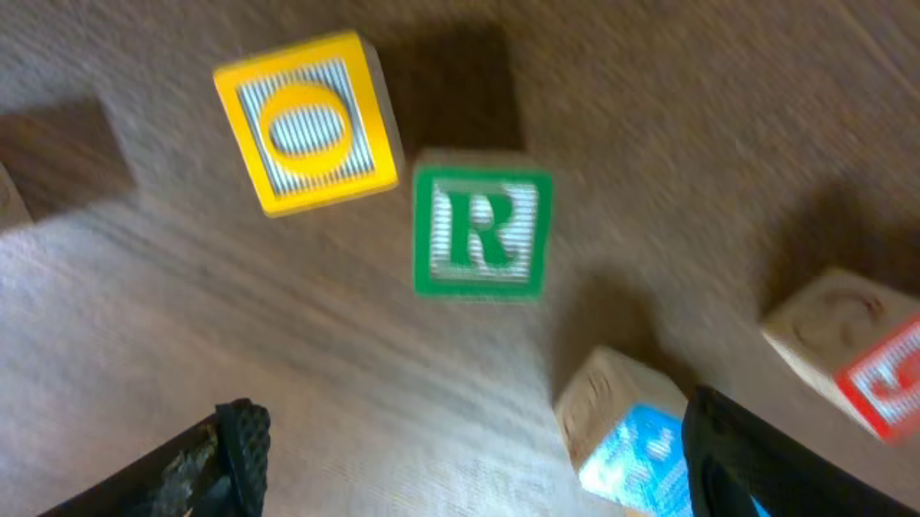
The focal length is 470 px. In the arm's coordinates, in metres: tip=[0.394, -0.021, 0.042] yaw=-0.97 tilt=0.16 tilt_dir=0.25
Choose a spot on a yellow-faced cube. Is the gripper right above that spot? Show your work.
Yellow-faced cube: at (305, 99)
Going straight down, the gripper lands at: (448, 317)
Offset right in the picture ≈ -0.031 m
Offset up in the picture ≈ 0.063 m
Picture right, in the arm's axes = (cos(yaw), sin(yaw)) = (cos(-0.97), sin(-0.97)) = (0.565, -0.825)
Picture up, in the arm's axes = (-sin(yaw), cos(yaw)) = (0.825, 0.565)
Move = offset right × picture right + offset up × picture up = -0.031 × (0.565, -0.825) + 0.063 × (0.825, 0.565) = (0.034, 0.061) m
New position = tip + move = (0.394, -0.021) + (0.034, 0.061) = (0.428, 0.040) m
Length of the move = √(0.034² + 0.061²) = 0.070 m
Lined up (within 0.02 m)? 0.070 ≥ 0.02, so no
